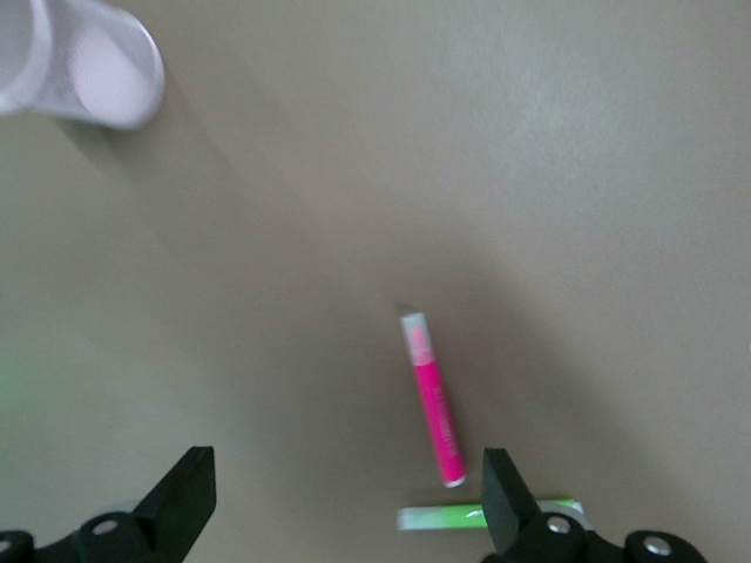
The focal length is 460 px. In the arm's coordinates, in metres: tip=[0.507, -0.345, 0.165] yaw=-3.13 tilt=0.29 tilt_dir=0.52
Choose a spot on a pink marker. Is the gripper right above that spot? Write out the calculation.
Pink marker: pixel (433, 400)
Where the gripper would land: (424, 320)
Gap right in the picture ~ 0.008 m
Gap up in the picture ~ -0.057 m
Picture right, in the arm's axes = (cos(yaw), sin(yaw)) = (cos(-3.13), sin(-3.13)) = (-1.000, -0.012)
Picture up, in the arm's axes = (-sin(yaw), cos(yaw)) = (0.012, -1.000)
Move = gap right * picture right + gap up * picture up = 0.008 * (-1.000, -0.012) + (-0.057) * (0.012, -1.000) = (-0.009, 0.057) m
New position = tip + move = (0.507, -0.345) + (-0.009, 0.057) = (0.498, -0.288) m
Length of the move = sqrt((-0.009)**2 + 0.057**2) = 0.058 m
Lined up (within 0.02 m)? 0.058 >= 0.02, so no
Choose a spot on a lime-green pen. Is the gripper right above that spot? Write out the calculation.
Lime-green pen: pixel (440, 516)
Where the gripper would land: (424, 320)
Gap right in the picture ~ 0.014 m
Gap up in the picture ~ -0.151 m
Picture right, in the arm's axes = (cos(yaw), sin(yaw)) = (cos(-3.13), sin(-3.13)) = (-1.000, -0.012)
Picture up, in the arm's axes = (-sin(yaw), cos(yaw)) = (0.012, -1.000)
Move = gap right * picture right + gap up * picture up = 0.014 * (-1.000, -0.012) + (-0.151) * (0.012, -1.000) = (-0.016, 0.151) m
New position = tip + move = (0.507, -0.345) + (-0.016, 0.151) = (0.491, -0.194) m
Length of the move = sqrt((-0.016)**2 + 0.151**2) = 0.152 m
Lined up (within 0.02 m)? 0.152 >= 0.02, so no
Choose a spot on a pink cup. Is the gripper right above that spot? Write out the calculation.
Pink cup: pixel (100, 76)
Where the gripper would land: (424, 320)
Gap right in the picture ~ -0.206 m
Gap up in the picture ~ 0.169 m
Picture right, in the arm's axes = (cos(yaw), sin(yaw)) = (cos(-3.13), sin(-3.13)) = (-1.000, -0.012)
Picture up, in the arm's axes = (-sin(yaw), cos(yaw)) = (0.012, -1.000)
Move = gap right * picture right + gap up * picture up = -0.206 * (-1.000, -0.012) + 0.169 * (0.012, -1.000) = (0.208, -0.167) m
New position = tip + move = (0.507, -0.345) + (0.208, -0.167) = (0.715, -0.512) m
Length of the move = sqrt(0.208**2 + (-0.167)**2) = 0.267 m
Lined up (within 0.02 m)? 0.267 >= 0.02, so no
